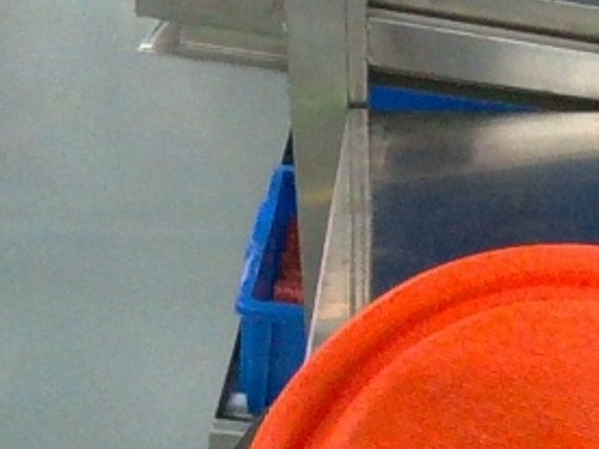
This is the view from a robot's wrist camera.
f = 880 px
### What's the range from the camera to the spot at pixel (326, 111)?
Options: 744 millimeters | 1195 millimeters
744 millimeters

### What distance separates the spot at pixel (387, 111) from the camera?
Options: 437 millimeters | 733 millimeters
733 millimeters

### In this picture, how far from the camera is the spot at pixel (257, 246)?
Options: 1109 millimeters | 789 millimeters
1109 millimeters

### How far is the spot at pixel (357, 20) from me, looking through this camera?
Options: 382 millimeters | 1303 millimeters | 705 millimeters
705 millimeters

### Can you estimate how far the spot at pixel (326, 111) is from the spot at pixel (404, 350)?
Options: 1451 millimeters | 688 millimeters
688 millimeters

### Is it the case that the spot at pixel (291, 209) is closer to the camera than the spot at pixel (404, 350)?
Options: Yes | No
No

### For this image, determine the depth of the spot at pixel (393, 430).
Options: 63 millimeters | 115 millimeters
63 millimeters

